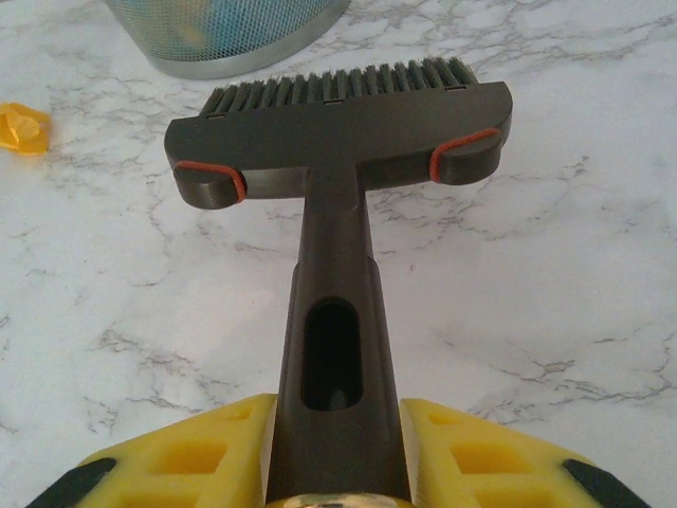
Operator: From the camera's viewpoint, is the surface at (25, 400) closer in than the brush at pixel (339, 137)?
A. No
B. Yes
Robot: A
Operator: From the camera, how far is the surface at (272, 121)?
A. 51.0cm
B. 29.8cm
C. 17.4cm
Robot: C
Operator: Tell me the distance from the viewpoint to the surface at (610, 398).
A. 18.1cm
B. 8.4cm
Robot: A
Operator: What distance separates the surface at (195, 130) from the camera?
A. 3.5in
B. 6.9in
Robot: B
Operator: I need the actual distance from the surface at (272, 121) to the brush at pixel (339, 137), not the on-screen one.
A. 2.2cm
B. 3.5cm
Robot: B
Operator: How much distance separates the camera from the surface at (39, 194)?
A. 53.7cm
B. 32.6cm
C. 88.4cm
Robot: B
